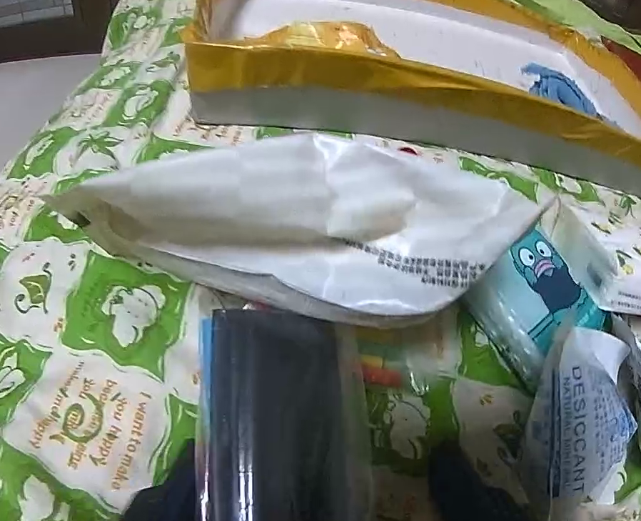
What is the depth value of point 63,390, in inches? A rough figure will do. That's 5 inches.
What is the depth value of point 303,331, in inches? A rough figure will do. That's 4 inches.
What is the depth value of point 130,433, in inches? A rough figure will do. That's 4 inches.
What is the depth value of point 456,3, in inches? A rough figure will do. That's 12 inches.
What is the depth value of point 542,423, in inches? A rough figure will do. That's 4 inches.
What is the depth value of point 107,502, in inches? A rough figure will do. That's 4 inches.
